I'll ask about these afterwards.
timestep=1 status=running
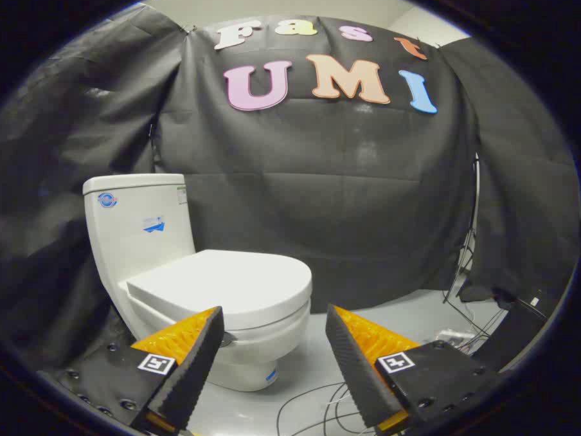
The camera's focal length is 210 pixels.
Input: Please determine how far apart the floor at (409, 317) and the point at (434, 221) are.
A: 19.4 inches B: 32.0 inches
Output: A
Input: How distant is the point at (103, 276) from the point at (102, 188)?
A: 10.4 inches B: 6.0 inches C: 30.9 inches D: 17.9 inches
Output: A
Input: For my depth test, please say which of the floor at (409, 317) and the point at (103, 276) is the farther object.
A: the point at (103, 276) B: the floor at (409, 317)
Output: B
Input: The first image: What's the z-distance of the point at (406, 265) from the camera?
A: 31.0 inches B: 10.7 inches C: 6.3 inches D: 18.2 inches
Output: A
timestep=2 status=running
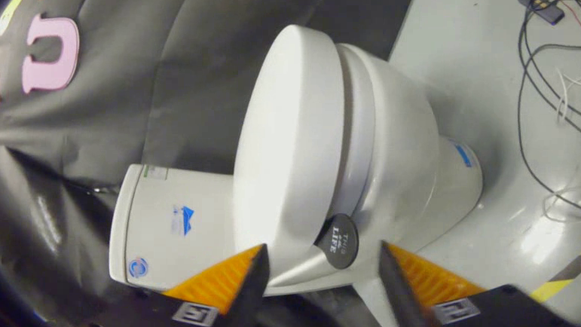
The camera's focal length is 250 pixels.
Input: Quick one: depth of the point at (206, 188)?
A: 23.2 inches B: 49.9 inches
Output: A
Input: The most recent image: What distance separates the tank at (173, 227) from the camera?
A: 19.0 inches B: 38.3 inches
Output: A
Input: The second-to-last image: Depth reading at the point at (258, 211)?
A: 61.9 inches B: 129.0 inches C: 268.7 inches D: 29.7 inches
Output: D
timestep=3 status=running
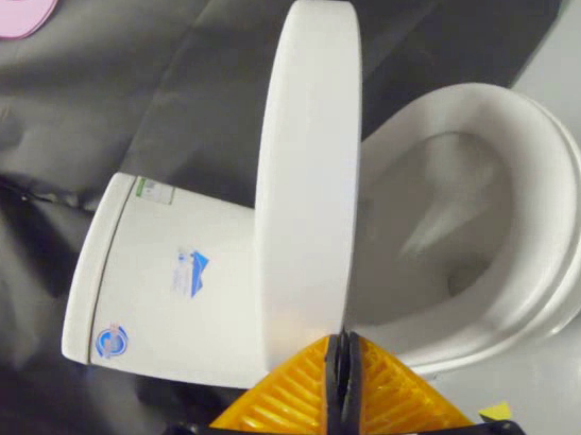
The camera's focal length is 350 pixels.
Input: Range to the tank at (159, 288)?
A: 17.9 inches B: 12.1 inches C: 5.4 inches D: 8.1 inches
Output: A
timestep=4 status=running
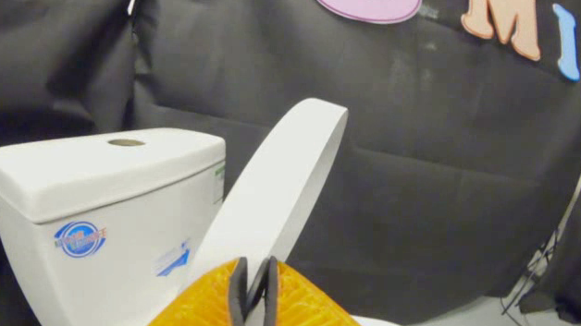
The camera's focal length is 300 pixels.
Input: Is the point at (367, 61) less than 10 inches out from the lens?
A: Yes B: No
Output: B
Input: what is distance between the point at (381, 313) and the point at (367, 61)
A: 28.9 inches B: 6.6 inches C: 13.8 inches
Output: A
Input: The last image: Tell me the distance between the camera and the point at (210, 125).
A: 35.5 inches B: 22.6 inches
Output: B
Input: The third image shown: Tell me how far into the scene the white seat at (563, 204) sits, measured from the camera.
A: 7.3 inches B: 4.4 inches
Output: A
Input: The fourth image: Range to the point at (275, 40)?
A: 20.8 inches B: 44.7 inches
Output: A
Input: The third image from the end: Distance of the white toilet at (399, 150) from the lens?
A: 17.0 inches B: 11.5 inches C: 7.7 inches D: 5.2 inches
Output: C
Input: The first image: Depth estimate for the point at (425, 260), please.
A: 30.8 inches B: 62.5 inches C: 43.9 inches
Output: A
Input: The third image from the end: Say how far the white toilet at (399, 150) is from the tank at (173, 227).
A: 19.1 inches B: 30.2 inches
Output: A
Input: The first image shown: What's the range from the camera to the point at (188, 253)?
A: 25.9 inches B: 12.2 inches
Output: A
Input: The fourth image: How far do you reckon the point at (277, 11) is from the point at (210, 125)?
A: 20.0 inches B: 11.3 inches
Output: B
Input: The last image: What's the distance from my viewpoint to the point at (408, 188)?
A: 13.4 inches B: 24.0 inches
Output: B
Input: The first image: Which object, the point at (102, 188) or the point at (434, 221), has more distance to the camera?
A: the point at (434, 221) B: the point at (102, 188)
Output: A
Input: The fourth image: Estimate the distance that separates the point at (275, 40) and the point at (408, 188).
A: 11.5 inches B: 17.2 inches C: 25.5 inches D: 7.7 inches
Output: B
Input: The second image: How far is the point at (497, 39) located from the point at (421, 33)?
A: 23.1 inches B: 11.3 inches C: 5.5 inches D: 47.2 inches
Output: B
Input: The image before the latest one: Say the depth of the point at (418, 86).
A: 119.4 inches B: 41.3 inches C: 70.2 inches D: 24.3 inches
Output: D
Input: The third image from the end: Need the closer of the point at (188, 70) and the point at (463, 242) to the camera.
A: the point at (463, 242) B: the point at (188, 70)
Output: A
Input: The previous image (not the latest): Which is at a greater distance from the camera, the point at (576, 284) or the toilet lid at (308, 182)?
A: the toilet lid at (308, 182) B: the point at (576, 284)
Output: B
